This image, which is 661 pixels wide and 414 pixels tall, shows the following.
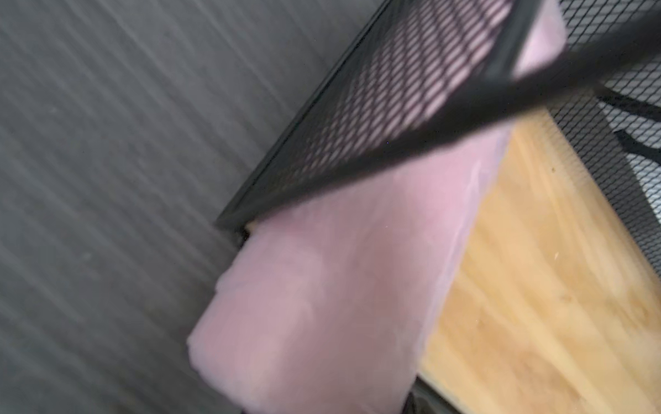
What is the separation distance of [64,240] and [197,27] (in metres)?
0.071

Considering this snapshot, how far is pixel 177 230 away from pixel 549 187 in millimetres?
178

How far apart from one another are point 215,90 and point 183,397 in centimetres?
8.6

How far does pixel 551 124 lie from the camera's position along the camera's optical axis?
200mm

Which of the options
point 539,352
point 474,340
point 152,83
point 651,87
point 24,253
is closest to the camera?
point 24,253

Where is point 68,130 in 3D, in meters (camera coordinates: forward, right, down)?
(0.096, -0.068, -0.019)

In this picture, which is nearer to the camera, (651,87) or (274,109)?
(274,109)

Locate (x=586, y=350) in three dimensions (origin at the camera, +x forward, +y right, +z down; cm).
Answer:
(18.7, 13.0, 6.8)

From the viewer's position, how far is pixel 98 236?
0.096 metres

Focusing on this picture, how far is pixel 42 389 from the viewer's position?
0.086m

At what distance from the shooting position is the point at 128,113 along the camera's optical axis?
0.343 ft

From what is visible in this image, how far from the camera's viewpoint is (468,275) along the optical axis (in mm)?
149

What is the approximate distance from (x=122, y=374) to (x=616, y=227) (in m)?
0.260

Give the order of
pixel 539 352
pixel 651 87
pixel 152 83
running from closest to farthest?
pixel 152 83 < pixel 539 352 < pixel 651 87

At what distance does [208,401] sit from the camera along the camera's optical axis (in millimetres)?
105

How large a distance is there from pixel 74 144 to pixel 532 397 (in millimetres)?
191

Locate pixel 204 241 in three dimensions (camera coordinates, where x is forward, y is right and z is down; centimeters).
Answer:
(11.0, -3.8, 0.9)

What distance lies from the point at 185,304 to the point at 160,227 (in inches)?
0.85

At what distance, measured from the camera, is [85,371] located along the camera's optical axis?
9.1 cm

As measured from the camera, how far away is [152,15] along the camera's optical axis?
0.369ft

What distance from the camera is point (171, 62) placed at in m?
0.113

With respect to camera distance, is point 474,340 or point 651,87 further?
point 651,87

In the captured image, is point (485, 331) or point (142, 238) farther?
point (485, 331)
